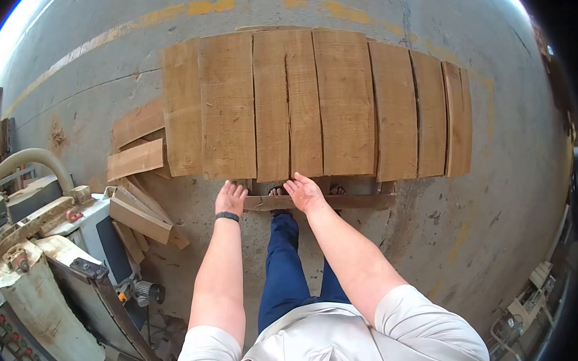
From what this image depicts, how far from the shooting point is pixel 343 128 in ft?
2.11

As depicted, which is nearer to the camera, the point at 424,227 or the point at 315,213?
the point at 315,213

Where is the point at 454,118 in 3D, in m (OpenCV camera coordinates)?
(0.740, -0.288, 0.664)

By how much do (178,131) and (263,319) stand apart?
2.275 feet

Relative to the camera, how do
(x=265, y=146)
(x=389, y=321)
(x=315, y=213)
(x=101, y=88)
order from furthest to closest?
(x=101, y=88)
(x=265, y=146)
(x=315, y=213)
(x=389, y=321)

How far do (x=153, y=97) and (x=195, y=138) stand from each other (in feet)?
2.33

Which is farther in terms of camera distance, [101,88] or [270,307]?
[101,88]

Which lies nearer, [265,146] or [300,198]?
[300,198]

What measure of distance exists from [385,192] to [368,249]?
2.919ft

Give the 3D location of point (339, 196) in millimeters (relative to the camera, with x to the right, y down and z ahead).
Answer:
(300, 92, 1185)

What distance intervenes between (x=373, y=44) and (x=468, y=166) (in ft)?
2.51

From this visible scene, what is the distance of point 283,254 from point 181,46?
2.922 feet

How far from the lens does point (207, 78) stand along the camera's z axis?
57.8 centimetres

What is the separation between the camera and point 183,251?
4.413 ft

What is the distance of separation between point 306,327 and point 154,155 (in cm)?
117.1

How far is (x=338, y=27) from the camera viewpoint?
97.2 cm

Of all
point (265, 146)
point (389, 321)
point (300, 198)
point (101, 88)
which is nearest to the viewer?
point (389, 321)

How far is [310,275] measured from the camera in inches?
56.57

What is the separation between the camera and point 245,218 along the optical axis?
1219 mm

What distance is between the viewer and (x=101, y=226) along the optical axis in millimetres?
873

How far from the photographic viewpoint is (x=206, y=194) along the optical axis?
3.903 ft

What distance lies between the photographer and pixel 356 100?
619mm

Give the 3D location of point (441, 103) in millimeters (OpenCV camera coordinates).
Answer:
(649, -335, 647)
